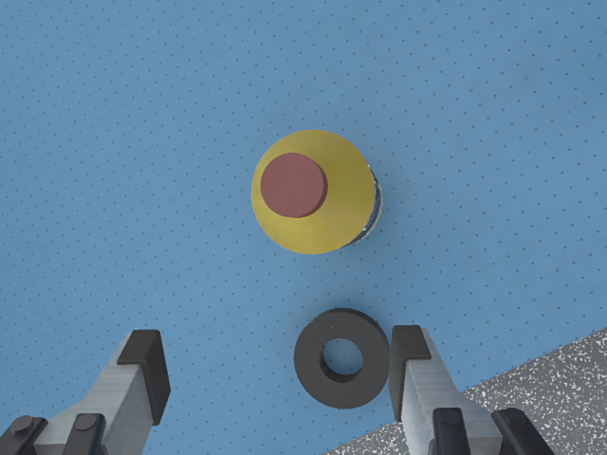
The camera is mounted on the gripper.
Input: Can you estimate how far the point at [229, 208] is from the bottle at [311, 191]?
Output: 173 millimeters
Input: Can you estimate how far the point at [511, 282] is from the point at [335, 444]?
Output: 178 millimeters
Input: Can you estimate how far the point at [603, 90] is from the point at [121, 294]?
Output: 395 millimeters
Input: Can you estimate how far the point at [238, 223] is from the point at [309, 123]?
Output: 96 millimeters
